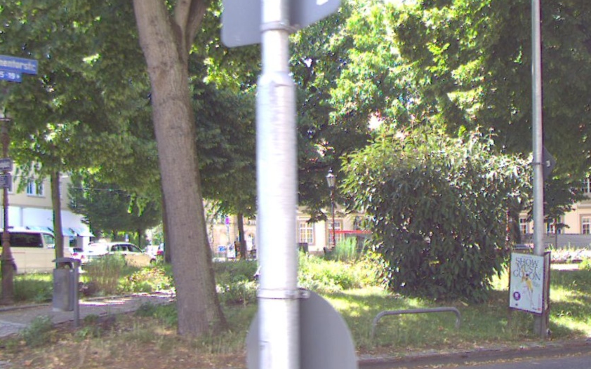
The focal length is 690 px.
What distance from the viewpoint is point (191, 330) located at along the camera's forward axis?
874cm

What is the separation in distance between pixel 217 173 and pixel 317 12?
2476cm

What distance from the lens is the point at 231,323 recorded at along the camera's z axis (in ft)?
30.1

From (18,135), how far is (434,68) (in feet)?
37.6

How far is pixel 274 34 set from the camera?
2810 millimetres

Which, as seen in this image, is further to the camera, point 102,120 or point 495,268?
point 102,120

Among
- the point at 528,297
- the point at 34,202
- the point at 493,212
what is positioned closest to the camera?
the point at 528,297

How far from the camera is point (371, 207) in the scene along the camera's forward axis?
13.7m

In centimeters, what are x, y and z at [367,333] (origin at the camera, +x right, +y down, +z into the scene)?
(99, 198, 943)

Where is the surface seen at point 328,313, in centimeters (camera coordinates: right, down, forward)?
(52, 190, 1052)

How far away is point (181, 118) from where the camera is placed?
8.82 metres

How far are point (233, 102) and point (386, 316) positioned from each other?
17977 millimetres

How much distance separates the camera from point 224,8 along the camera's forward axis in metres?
3.09

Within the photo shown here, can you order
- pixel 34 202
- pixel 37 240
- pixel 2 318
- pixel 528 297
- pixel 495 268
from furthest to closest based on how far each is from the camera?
pixel 34 202
pixel 37 240
pixel 495 268
pixel 528 297
pixel 2 318

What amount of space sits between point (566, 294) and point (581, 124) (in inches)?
244

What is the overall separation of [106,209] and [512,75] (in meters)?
48.7

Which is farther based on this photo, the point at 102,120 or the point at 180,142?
the point at 102,120

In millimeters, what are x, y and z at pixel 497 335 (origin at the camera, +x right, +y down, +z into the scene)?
(2993, 2151, 10105)

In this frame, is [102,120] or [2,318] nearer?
[2,318]

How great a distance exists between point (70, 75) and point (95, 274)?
678cm

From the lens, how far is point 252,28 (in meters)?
2.88

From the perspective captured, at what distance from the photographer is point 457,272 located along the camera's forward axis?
524 inches

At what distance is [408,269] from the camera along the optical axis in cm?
1347
